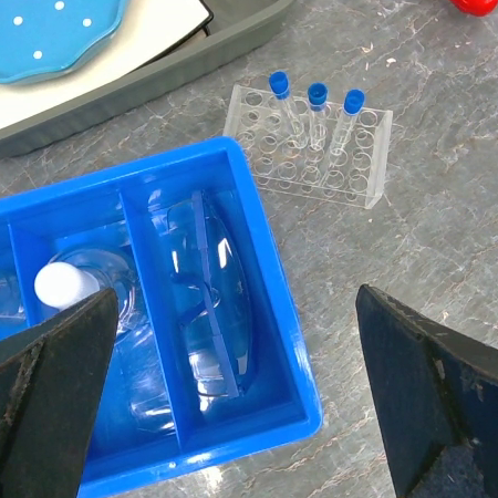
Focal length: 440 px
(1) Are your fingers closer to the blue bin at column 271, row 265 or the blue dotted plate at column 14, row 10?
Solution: the blue bin
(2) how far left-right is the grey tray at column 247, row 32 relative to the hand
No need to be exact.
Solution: 6 mm right
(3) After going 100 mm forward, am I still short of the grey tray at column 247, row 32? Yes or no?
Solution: yes
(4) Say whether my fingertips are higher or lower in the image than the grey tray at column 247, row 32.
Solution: lower
